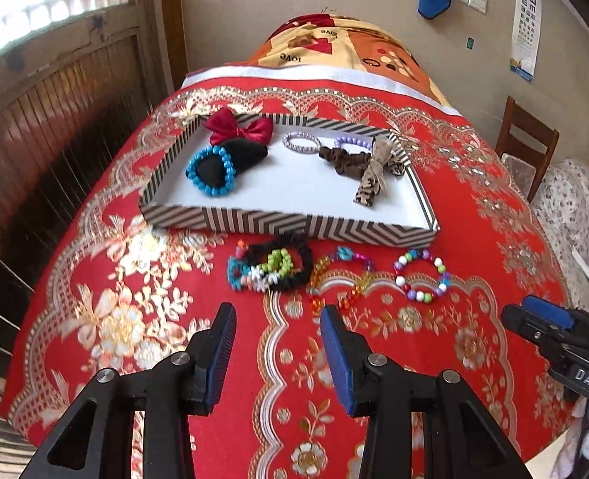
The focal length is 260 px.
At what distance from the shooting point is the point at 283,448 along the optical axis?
14.6 centimetres

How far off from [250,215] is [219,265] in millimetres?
57

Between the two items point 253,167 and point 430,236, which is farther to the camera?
point 253,167

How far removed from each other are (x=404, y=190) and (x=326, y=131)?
16.1 cm

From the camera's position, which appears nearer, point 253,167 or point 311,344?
point 311,344

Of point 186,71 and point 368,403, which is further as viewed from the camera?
point 186,71

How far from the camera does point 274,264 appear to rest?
0.23m

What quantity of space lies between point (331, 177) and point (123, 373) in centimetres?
33.0

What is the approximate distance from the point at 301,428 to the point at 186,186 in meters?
0.30

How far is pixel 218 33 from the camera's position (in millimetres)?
633

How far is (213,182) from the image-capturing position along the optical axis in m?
0.29

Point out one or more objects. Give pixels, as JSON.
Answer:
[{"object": "blue bracelet", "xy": [210, 172]}]

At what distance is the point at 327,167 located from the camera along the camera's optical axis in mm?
352

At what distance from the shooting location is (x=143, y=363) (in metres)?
0.17

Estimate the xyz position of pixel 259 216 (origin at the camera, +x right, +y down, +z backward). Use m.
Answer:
(-0.033, -0.022, -0.243)

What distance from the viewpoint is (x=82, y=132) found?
364 mm

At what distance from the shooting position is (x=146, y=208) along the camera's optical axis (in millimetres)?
238

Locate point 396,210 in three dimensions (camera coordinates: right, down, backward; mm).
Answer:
(132, -38, -312)
